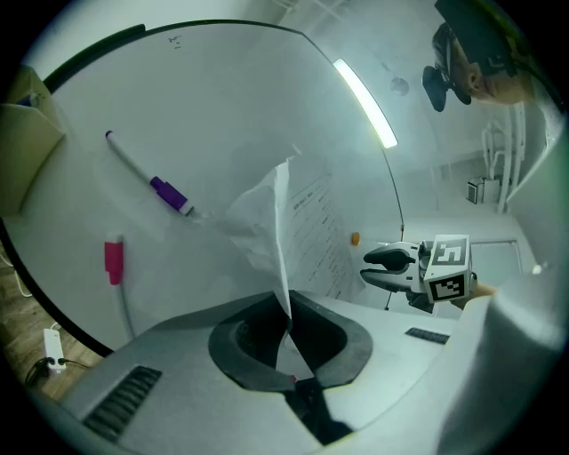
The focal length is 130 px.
[request] How far does the camera sit from point column 209, row 164?
[reply] Its depth is about 4.8 inches.
[request] Pick the farther one: point column 230, row 106 or point column 172, row 310.
[reply] Point column 230, row 106 is the farther one.
[request] depth from camera for point column 172, row 148
[reply] Point column 172, row 148 sits about 3.9 inches away.
[request] What's the camera's distance to point column 366, row 198?
[reply] The depth is 13.5 inches.
